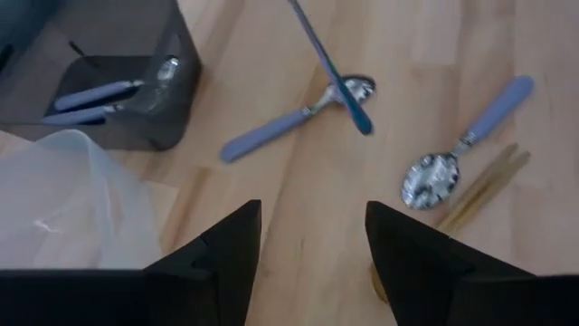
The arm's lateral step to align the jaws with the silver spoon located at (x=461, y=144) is 13.7 centimetres right.
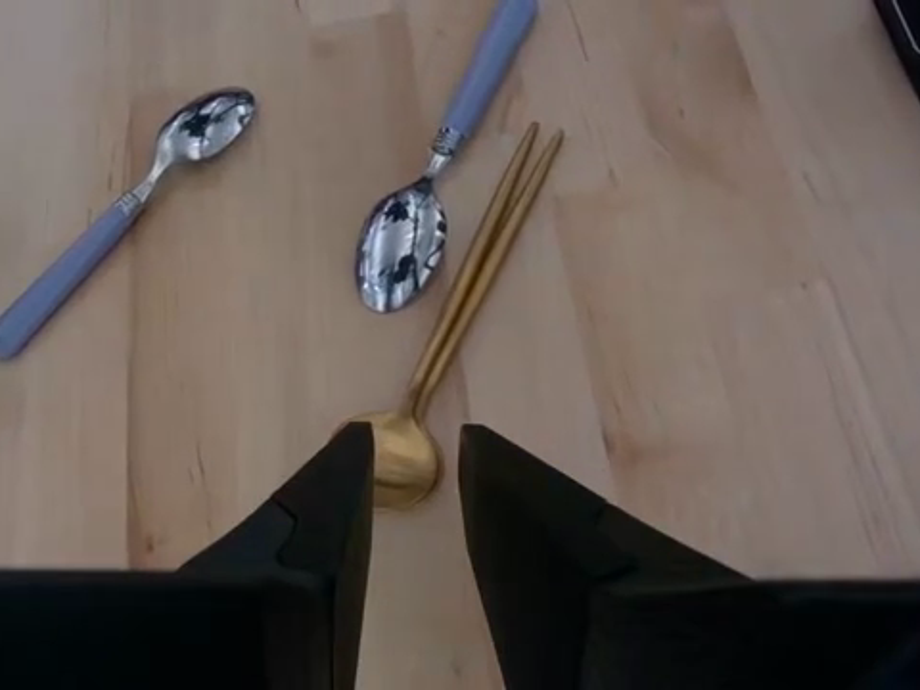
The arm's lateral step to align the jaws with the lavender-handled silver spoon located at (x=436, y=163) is 1.8 centimetres right.
